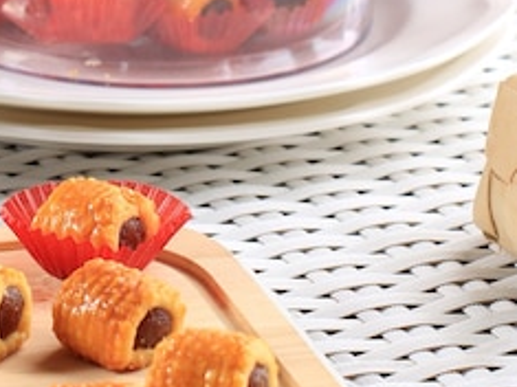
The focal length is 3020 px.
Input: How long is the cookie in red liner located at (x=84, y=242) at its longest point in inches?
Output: about 2.1 inches
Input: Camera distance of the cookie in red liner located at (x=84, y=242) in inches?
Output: about 34.6 inches
